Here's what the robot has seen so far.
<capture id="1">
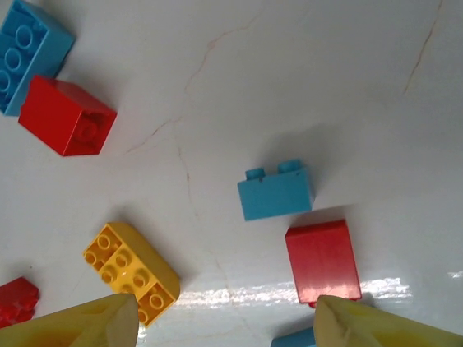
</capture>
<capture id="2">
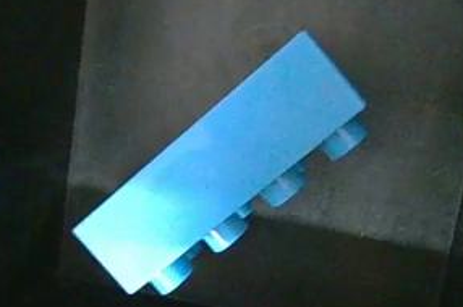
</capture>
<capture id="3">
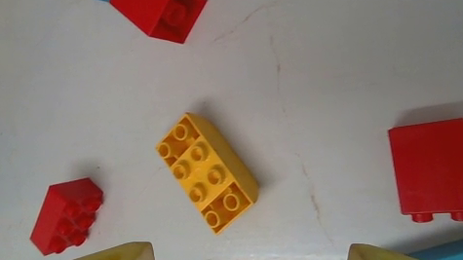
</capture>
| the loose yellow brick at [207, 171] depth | 20.9 cm |
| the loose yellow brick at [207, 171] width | 3.5 cm |
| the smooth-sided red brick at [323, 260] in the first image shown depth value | 16.3 cm |
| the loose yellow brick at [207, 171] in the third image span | 6.1 cm |
